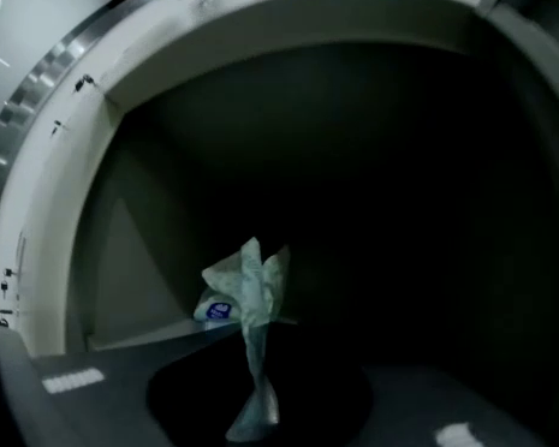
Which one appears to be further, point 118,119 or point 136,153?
point 136,153

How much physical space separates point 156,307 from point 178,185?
0.14 metres

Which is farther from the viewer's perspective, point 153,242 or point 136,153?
point 153,242

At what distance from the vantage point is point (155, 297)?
0.514 feet

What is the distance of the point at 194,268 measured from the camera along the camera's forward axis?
0.710ft

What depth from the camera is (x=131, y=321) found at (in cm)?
12.5

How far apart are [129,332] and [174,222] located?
12.2 centimetres

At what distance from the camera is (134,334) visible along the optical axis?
0.13m

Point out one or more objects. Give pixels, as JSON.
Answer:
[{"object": "shelf", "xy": [144, 337]}, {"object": "bag", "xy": [245, 290]}, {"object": "small blue label", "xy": [219, 309]}]

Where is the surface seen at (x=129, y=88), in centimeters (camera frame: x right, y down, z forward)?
(-10.5, -10.1, 8.9)

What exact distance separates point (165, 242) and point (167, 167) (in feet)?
0.25

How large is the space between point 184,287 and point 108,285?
0.10 m

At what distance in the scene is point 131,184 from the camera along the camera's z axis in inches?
4.93

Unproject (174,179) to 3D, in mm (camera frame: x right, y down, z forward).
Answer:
(-110, -48, 173)

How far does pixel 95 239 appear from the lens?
0.315 ft

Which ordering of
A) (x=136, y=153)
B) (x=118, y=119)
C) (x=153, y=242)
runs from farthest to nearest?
1. (x=153, y=242)
2. (x=136, y=153)
3. (x=118, y=119)

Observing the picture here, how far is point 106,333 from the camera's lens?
9.8 cm

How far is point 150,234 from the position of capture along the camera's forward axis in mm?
149
